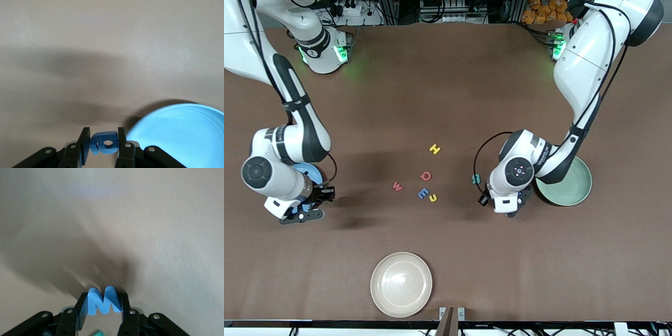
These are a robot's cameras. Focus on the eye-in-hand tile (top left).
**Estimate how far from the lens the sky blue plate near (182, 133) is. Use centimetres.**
21.8 cm

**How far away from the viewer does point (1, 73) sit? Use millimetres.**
212 mm

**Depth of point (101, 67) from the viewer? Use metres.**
0.207 m

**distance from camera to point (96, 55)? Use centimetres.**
20.4 cm

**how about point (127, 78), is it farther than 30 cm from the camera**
no

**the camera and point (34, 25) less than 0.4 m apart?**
yes

